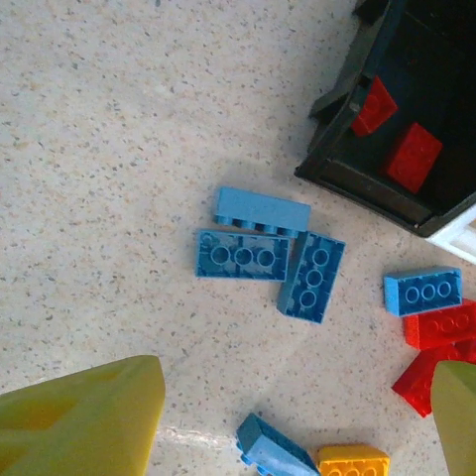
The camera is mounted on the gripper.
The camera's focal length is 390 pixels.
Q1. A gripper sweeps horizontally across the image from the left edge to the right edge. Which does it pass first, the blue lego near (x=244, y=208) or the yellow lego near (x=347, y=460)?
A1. The blue lego

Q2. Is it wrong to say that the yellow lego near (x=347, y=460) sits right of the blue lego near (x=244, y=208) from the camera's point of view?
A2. No

